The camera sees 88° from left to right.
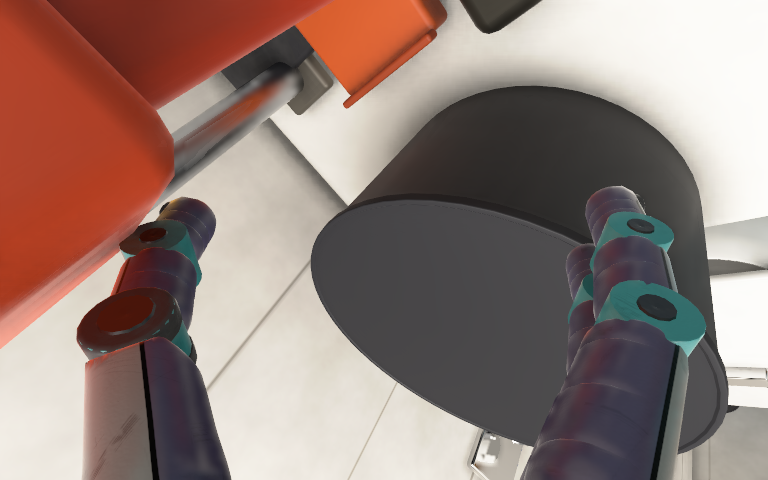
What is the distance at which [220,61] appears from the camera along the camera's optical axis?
0.393ft

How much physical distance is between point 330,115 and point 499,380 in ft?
1.510

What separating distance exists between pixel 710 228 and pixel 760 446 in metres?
1.279

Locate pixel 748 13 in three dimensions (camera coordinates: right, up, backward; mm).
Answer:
(306, 190, -334)

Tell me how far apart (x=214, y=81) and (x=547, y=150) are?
22.97 inches

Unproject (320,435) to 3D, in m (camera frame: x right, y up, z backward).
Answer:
(-0.108, -0.333, -0.678)

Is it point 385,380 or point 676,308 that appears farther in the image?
point 385,380

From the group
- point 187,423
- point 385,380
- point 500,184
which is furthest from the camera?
point 385,380

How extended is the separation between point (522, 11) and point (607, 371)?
40.9cm

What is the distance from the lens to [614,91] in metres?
0.422

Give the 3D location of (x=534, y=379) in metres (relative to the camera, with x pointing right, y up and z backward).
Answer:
(0.165, -0.153, -0.437)

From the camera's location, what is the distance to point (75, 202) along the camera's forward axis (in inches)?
2.42

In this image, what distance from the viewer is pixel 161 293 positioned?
0.081 metres

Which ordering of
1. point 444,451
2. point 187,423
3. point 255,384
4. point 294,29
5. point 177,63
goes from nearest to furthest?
point 187,423, point 177,63, point 294,29, point 255,384, point 444,451

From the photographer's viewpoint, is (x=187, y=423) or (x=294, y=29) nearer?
(x=187, y=423)

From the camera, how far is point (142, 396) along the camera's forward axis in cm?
6.2

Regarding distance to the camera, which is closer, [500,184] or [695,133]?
[500,184]

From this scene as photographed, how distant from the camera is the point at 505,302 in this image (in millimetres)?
367

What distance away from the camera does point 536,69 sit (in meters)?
0.443

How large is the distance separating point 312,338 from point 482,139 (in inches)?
18.74

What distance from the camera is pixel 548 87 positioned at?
0.446 m

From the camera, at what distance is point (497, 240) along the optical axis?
1.040 feet

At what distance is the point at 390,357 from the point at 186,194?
40.2cm
